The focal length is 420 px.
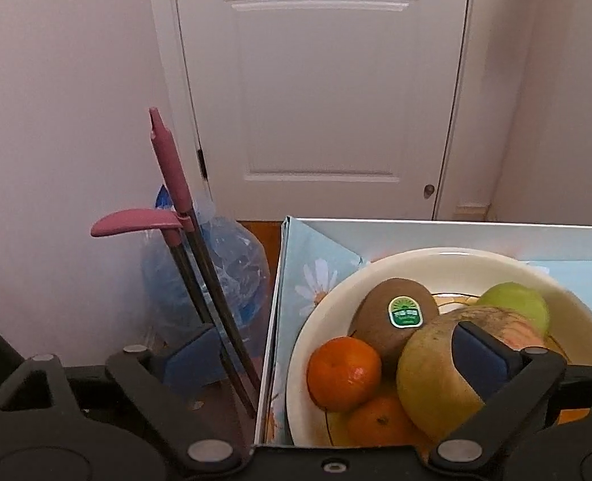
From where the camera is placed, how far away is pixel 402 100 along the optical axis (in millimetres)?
1125

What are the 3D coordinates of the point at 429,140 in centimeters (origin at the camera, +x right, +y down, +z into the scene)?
(40.0, -30.1, 120.9)

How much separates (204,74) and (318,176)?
1.585 feet

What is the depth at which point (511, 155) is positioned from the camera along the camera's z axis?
115.2 centimetres

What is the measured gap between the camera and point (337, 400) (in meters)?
0.203

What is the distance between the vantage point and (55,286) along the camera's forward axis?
2.289ft

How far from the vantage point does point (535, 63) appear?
923 mm

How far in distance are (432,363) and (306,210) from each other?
1.288 meters

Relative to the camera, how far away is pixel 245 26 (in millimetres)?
1019

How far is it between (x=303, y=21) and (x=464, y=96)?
1.630 feet

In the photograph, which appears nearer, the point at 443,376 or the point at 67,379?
the point at 67,379

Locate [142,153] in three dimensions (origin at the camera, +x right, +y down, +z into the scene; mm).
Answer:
(-406, -223, 1045)

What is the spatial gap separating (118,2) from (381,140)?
2.738ft

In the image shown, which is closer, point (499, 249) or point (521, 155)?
point (499, 249)

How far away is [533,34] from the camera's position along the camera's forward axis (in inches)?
35.72

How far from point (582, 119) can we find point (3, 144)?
3.583ft

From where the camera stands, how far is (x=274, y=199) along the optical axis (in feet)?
4.680

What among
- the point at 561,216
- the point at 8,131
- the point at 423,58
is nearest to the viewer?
the point at 8,131

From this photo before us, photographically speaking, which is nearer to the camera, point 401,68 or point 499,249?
point 499,249

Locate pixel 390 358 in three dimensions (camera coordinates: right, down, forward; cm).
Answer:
(5.0, 6.4, 21.7)

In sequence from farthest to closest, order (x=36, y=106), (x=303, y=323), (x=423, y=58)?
(x=423, y=58)
(x=36, y=106)
(x=303, y=323)

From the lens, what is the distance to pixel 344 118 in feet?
3.889

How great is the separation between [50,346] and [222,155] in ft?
2.698
